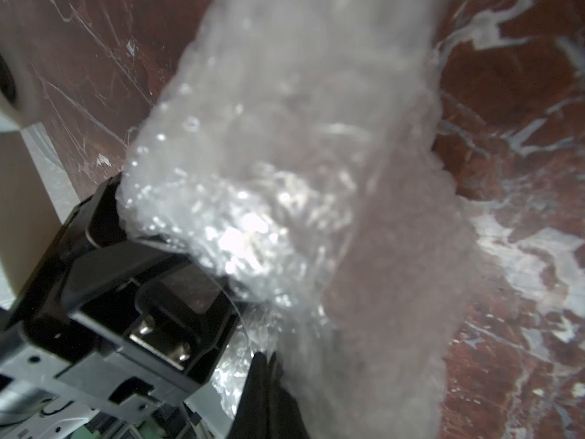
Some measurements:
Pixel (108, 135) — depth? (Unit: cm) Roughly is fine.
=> 27 cm
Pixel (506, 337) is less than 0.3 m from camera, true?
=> yep
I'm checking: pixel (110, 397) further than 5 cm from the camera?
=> yep
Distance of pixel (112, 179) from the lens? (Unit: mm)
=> 132 mm
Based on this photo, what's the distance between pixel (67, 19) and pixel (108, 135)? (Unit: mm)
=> 102 mm
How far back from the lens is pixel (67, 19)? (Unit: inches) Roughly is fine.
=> 8 in
